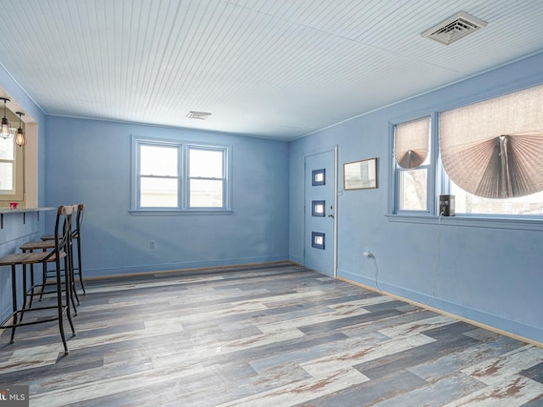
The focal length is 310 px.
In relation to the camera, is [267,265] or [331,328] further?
[267,265]

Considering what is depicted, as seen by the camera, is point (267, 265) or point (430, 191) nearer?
point (430, 191)

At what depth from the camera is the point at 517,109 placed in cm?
296

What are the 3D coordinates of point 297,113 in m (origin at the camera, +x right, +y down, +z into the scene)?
(0.38, -1.33, 4.66)

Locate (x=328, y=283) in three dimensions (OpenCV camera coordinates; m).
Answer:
(0.88, 1.23, 4.82)

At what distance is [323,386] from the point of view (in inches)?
82.7

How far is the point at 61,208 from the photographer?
239 cm

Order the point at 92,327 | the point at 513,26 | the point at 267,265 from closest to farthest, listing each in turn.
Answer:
the point at 513,26, the point at 92,327, the point at 267,265

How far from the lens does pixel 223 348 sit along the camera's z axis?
2.64 m

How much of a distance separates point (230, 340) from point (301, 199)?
377 cm

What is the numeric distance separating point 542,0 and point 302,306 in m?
3.36

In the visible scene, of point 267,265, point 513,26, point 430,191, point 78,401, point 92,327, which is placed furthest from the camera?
point 267,265

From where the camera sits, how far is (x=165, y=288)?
14.7ft

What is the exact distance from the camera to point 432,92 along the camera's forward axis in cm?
370

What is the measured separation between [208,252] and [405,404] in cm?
436

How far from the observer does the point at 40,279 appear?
4425mm

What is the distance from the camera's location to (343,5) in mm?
2135

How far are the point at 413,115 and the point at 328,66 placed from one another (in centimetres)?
150

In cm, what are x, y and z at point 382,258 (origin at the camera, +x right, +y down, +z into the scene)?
(152, 76, 432)

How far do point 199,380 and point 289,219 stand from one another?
4588mm

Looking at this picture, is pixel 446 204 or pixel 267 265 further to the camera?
pixel 267 265

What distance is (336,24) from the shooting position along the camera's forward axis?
2.36 m

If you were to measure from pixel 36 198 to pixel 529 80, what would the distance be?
229 inches
